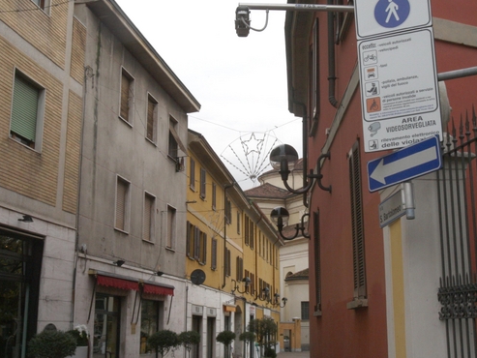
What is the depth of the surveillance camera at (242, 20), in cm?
739.1
